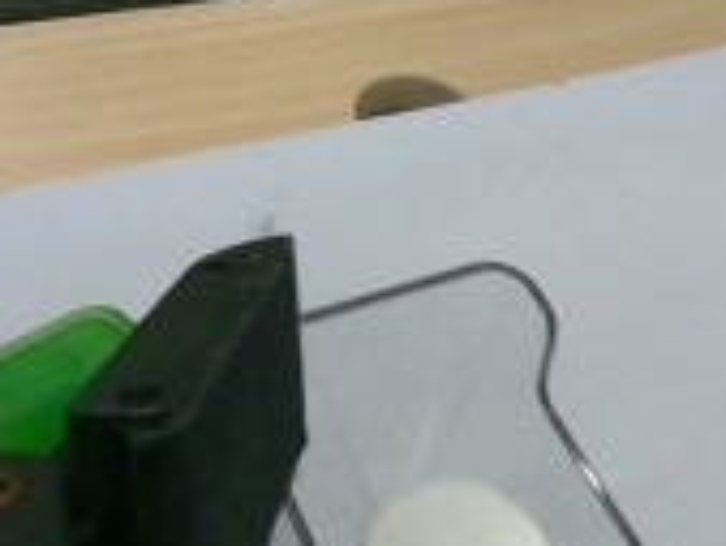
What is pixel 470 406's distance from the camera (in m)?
0.253

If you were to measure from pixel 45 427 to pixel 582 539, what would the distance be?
16.2cm

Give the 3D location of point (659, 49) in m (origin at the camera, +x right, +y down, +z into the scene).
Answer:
(0.138, -0.104, 0.416)

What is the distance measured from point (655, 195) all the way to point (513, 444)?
120 millimetres

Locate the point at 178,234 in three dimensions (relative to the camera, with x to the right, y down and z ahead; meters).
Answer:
(-0.051, -0.011, 0.274)

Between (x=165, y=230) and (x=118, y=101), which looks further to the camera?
(x=118, y=101)

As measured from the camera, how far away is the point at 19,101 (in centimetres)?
32.8

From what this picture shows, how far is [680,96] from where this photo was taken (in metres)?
0.360

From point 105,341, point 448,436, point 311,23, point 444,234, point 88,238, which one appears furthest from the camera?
point 311,23

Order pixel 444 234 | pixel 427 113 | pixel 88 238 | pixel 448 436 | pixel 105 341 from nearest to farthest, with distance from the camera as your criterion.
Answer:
pixel 105 341, pixel 448 436, pixel 88 238, pixel 444 234, pixel 427 113

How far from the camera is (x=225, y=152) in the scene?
0.978 ft

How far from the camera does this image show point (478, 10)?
41.0cm

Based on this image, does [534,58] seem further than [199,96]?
Yes

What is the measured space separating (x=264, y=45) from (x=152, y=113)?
0.059 m

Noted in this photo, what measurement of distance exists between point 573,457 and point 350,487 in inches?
2.32

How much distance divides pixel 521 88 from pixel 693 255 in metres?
0.114

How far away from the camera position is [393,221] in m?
0.291

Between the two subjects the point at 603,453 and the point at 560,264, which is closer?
the point at 603,453

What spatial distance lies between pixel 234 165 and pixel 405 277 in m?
0.065

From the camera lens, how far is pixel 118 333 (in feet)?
0.333

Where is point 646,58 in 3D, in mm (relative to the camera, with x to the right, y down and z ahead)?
(129, -98, 409)

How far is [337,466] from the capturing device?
0.768ft

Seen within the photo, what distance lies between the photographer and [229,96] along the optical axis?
346 millimetres
